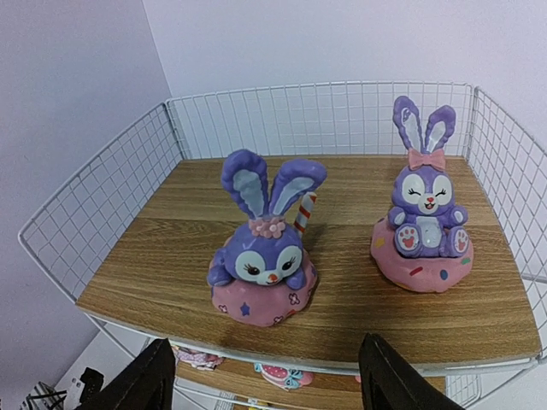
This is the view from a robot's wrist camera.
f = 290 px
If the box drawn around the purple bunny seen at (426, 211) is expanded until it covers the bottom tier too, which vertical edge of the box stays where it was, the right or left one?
right
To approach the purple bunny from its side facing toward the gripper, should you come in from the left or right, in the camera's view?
left
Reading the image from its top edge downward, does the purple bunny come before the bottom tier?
yes
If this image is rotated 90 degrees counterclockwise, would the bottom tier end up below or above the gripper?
above
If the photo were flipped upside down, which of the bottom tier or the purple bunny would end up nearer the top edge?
the bottom tier
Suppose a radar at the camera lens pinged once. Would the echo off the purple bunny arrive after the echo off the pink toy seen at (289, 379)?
no
